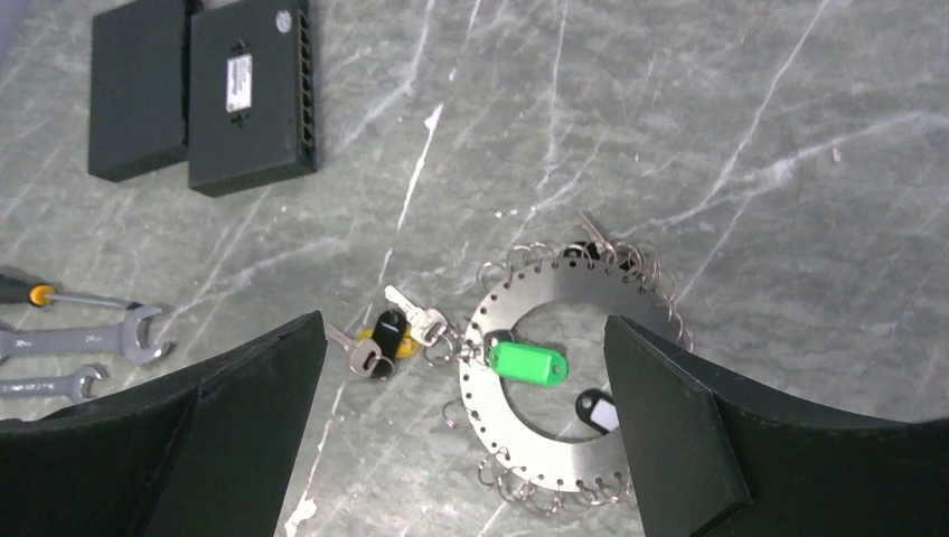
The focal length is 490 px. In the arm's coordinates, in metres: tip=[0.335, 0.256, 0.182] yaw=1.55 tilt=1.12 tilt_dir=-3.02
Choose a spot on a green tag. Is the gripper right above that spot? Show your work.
Green tag: at (528, 364)
Going straight down, the gripper lands at: (549, 353)
Error right in the picture ~ -0.013 m
Error up in the picture ~ -0.006 m
Picture right, in the arm's axes = (cos(yaw), sin(yaw)) = (cos(1.55), sin(1.55)) = (0.021, 1.000)
Picture up, in the arm's axes = (-sin(yaw), cos(yaw)) = (-1.000, 0.021)
Move = error right * picture right + error up * picture up = -0.013 * (0.021, 1.000) + (-0.006) * (-1.000, 0.021) = (0.006, -0.013) m
Goal = tip + move = (0.335, 0.256) + (0.006, -0.013) = (0.341, 0.243) m
Length of the move = sqrt(0.006**2 + (-0.013)**2) = 0.014 m
Lined up (within 0.02 m)? 0.014 < 0.02, so yes
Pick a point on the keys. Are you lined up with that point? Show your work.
Keys: at (386, 336)
Going straight down, the gripper lands at: (549, 353)
Error right in the picture ~ -0.110 m
Error up in the picture ~ 0.013 m
Picture right, in the arm's axes = (cos(yaw), sin(yaw)) = (cos(1.55), sin(1.55)) = (0.021, 1.000)
Picture up, in the arm's axes = (-sin(yaw), cos(yaw)) = (-1.000, 0.021)
Move = error right * picture right + error up * picture up = -0.110 * (0.021, 1.000) + 0.013 * (-1.000, 0.021) = (-0.015, -0.110) m
Goal = tip + move = (0.335, 0.256) + (-0.015, -0.110) = (0.320, 0.146) m
Length of the move = sqrt((-0.015)**2 + (-0.110)**2) = 0.111 m
Lined up (within 0.02 m)? 0.111 >= 0.02, so no
